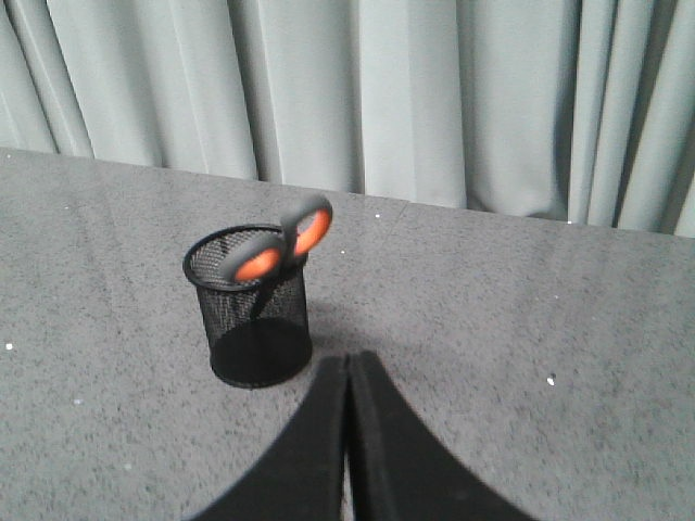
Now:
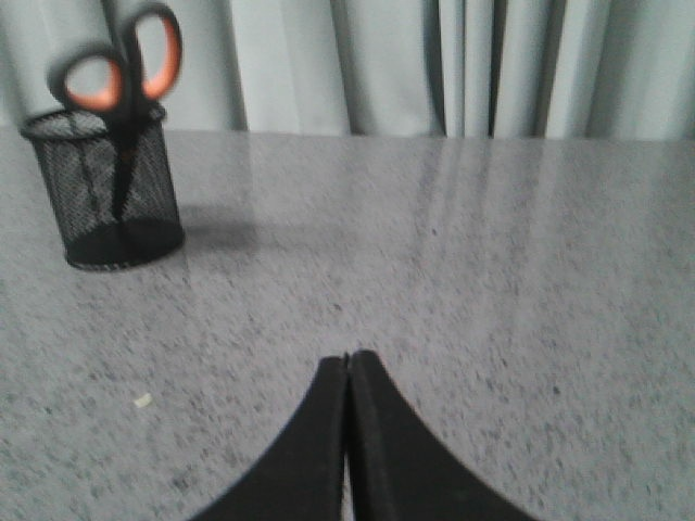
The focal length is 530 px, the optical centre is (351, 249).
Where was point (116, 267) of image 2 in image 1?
[255, 385]
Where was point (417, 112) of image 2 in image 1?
[538, 187]
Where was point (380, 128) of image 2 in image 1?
[498, 200]
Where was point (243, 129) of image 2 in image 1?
[361, 193]
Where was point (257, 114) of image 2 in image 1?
[376, 180]
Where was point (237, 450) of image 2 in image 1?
out of view
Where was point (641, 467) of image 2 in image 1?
out of view
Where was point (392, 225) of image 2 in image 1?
[511, 356]
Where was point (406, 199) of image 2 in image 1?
[525, 316]
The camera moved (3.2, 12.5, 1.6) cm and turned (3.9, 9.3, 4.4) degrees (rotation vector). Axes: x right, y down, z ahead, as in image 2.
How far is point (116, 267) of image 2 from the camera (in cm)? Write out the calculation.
Same point in image 1: (255, 385)
Lens distortion: small
Corrected for the turn = (255, 385) rotated by (-3.9, -9.3, -4.4) degrees = (173, 442)
Disparity in y = 442 - 267 = 175 px
Pixels from centre = 442 - 249 = 193 px
Depth = (focal length * move down - pixels from centre * move ahead) / disparity = (530 * 12.5 - 193 * 1.6) / 175 = (6625 - 308.8) / 175 = 6316.2 / 175 = 36.1 cm
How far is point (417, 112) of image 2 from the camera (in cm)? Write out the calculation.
Same point in image 1: (538, 187)
Lens distortion: small
Corrected for the turn = (538, 187) rotated by (-3.9, -9.3, -4.4) degrees = (441, 215)
Disparity in y = 215 - 112 = 103 px
Pixels from centre = 215 - 249 = -34 px
Depth = (focal length * move down - pixels from centre * move ahead) / disparity = (530 * 12.5 - (-34) * 1.6) / 103 = (6625 - (-54.4)) / 103 = 6679.4 / 103 = 64.8 cm
